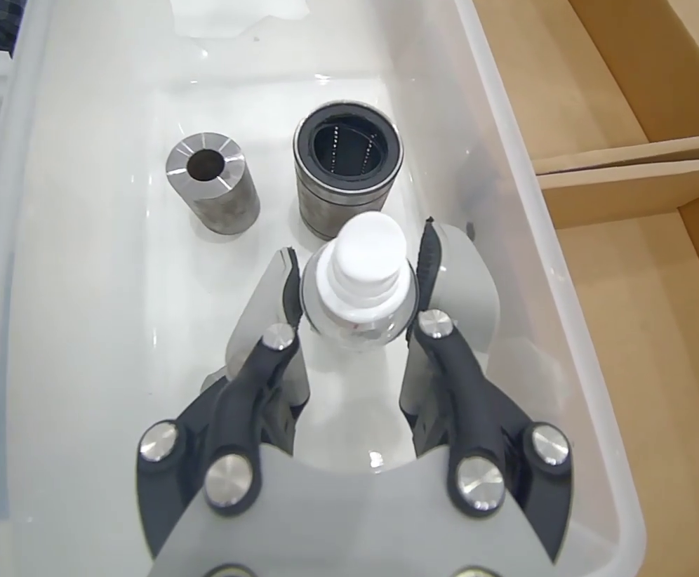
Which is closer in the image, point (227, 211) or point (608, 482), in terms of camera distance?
point (608, 482)

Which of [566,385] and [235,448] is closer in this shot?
[235,448]

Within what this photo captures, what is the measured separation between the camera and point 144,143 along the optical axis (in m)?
0.215

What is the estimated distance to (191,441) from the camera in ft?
0.248

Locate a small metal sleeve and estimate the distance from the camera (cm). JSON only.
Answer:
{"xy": [212, 182], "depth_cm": 16.0}

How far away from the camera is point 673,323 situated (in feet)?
0.728

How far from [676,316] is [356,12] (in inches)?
12.02

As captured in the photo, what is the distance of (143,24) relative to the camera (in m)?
0.177

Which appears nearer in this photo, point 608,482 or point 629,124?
point 608,482

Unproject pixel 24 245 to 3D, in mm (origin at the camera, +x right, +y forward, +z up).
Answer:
(-120, 123, 16)

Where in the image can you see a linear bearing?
(347,173)

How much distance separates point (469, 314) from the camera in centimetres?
10.0

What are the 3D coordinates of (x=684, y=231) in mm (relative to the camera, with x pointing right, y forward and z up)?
(265, 237, 42)

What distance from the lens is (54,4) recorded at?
137 millimetres

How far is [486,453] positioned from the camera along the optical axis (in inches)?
2.51

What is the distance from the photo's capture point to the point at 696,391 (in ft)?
0.703

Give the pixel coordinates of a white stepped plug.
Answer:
[361,288]

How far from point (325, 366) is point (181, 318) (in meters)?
0.087

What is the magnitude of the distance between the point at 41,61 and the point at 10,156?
5.2cm

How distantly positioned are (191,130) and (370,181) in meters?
0.148
